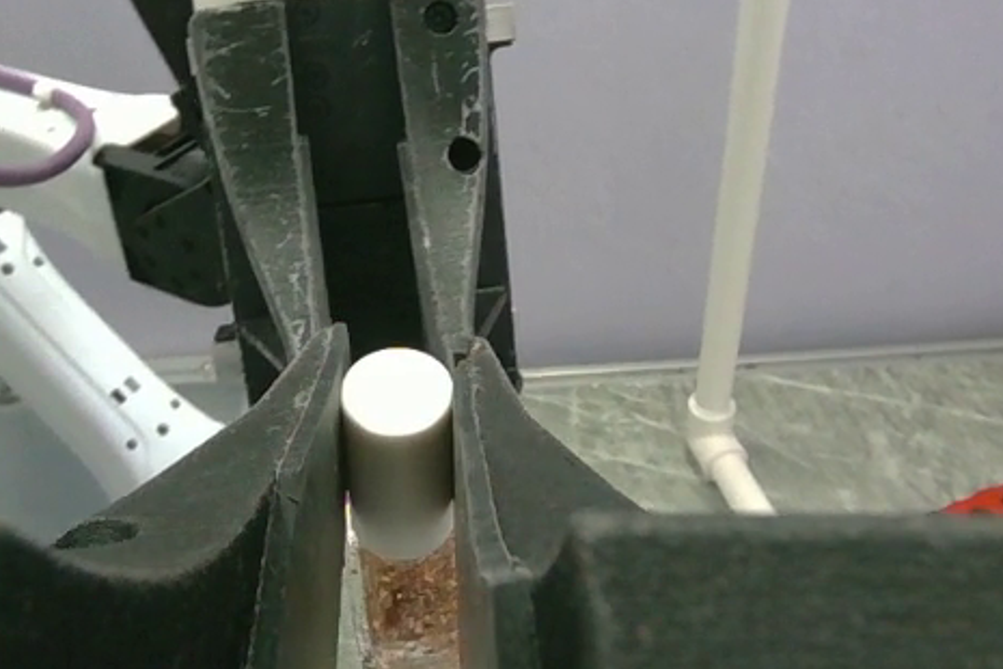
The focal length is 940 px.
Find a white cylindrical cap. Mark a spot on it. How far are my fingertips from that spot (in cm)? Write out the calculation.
Where the fingertips would meet: pixel (401, 351), depth: about 14.9 cm
White cylindrical cap: pixel (397, 383), depth: about 12.7 cm
Forward = object depth - fingertip depth = 12.7 - 14.9 = -2.2 cm
Right of the fingertips: about 0.0 cm
Down from the fingertips: about 0.2 cm
Straight-line distance = sqrt(forward^2 + right^2 + down^2) = sqrt((-2.2)^2 + 0.0^2 + 0.2^2) = 2.2 cm
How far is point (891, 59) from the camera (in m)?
0.70
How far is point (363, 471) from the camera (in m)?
0.13
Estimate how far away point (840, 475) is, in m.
0.68
